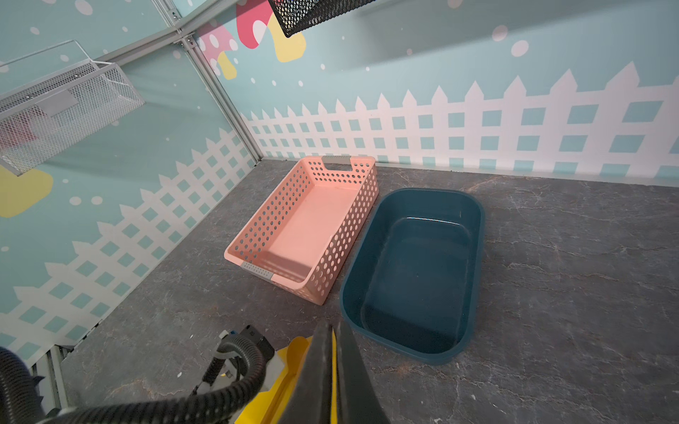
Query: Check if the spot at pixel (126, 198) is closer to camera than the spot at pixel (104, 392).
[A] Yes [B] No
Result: B
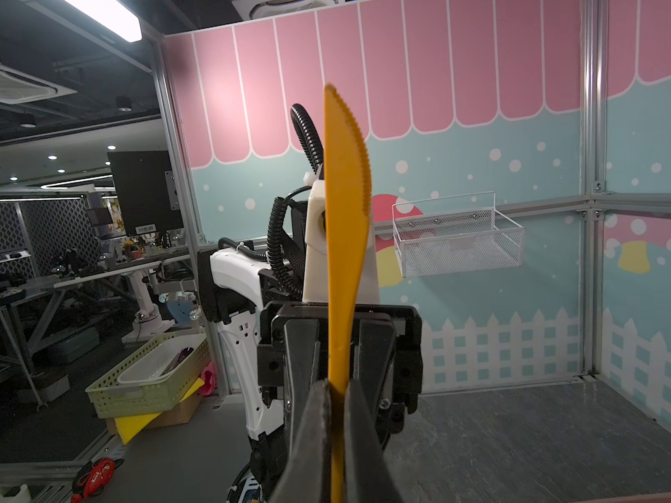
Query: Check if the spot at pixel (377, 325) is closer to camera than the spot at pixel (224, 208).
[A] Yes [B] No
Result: A
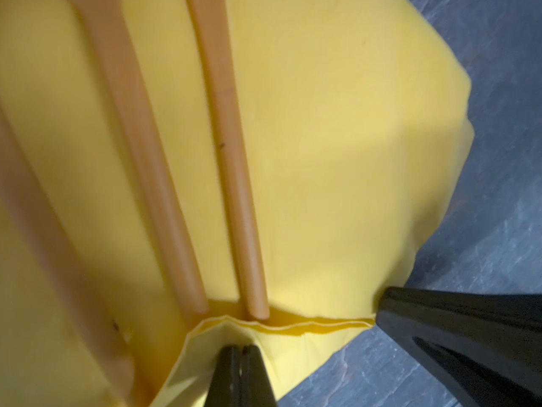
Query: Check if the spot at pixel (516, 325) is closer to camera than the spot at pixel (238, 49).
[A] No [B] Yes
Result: A
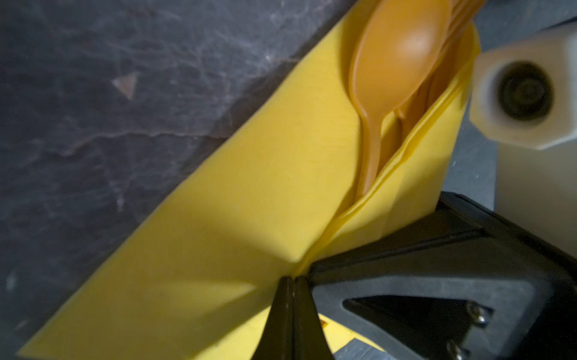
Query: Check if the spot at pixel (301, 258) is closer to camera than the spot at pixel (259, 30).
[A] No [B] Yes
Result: A
